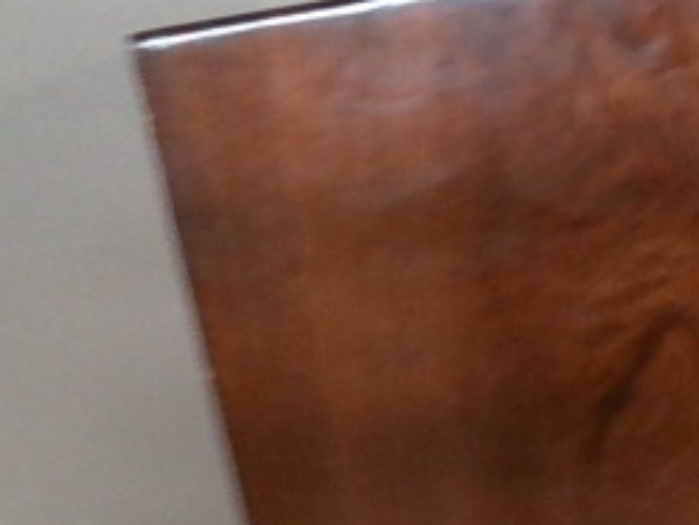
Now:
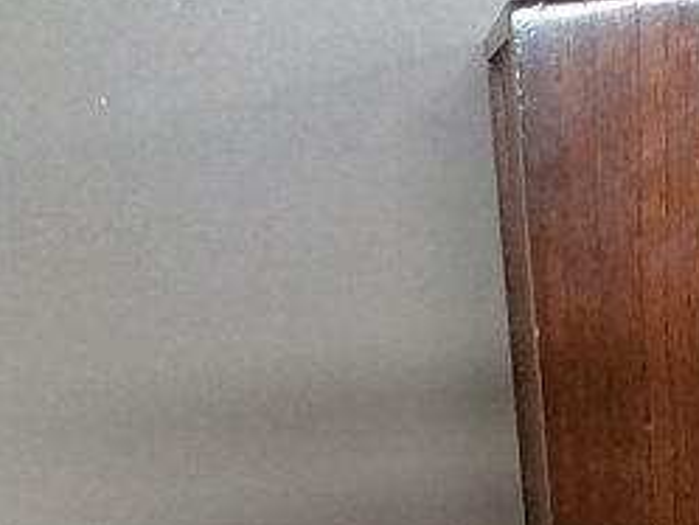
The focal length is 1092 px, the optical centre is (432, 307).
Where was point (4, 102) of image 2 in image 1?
out of view
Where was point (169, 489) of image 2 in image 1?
[11, 471]
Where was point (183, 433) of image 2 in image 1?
[16, 418]
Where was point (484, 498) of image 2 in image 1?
hidden
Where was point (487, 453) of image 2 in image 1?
hidden
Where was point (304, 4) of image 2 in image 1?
out of view
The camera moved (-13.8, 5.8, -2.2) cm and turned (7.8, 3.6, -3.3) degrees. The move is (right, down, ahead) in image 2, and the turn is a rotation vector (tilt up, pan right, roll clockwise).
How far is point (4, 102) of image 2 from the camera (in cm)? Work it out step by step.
Same point in image 1: out of view, so can't triangulate
Estimated depth ≈ 56.7 cm
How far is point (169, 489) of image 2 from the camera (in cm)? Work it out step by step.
Same point in image 1: (11, 471)
Lens distortion: small
With the camera's turn undone = (11, 471) rotated by (-7.8, -3.6, 3.3) degrees = (-98, 606)
Disparity in x = -98 - 169 = -267 px
Pixels from centre = -98 - 432 = -530 px
Depth = (focal length · move right - pixels from centre · move ahead) / disparity = (1092 · (-13.8) - (-530) · (-2.2)) / (-267) = (-15069.6 - 1166) / (-267) = -16235.6 / (-267) = 60.8 cm
